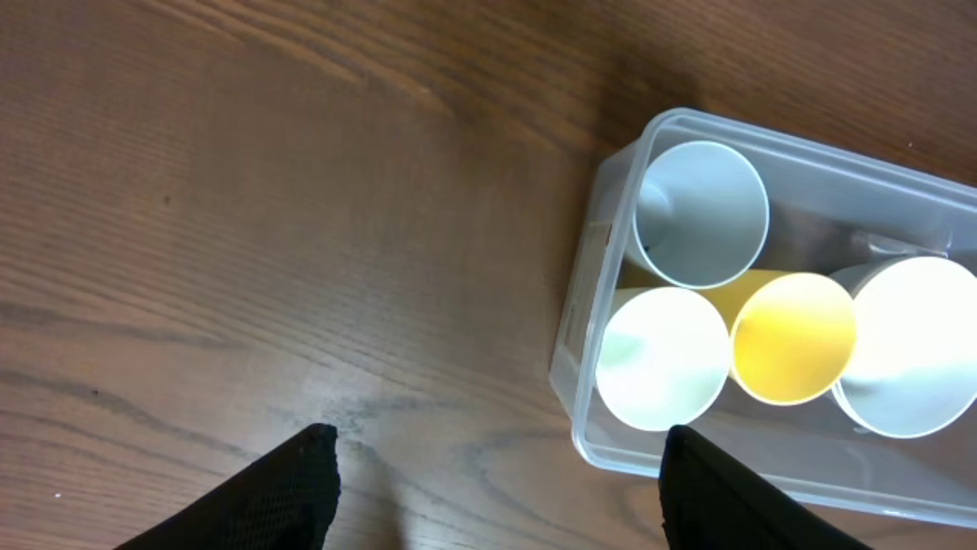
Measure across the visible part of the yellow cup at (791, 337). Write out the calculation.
Physical size ≈ 7.5 cm
Edge pixels: (766, 270), (814, 398)
Size in pixels = √((814 − 766)² + (398 − 270)²) = 137 px
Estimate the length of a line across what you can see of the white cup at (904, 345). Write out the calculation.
Physical size ≈ 11.7 cm
Edge pixels: (904, 258), (904, 437)
Size in pixels = 437 − 258 = 179 px
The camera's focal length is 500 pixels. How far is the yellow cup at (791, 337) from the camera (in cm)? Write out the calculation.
Distance from the camera = focal length × physical size / size in pixels = 500 × 7.5 / 137 = 27.4 cm
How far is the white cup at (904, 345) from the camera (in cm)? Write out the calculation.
Distance from the camera = focal length × physical size / size in pixels = 500 × 11.7 / 179 = 32.7 cm
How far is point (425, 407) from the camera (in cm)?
33.6
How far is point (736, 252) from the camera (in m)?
0.282
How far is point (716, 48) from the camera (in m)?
0.344
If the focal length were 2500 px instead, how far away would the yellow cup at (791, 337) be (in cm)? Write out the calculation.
Distance from the camera = focal length × physical size / size in pixels = 2500 × 7.5 / 137 = 136.9 cm
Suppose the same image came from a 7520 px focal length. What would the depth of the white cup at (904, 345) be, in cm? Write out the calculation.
Distance from the camera = focal length × physical size / size in pixels = 7520 × 11.7 / 179 = 491.5 cm
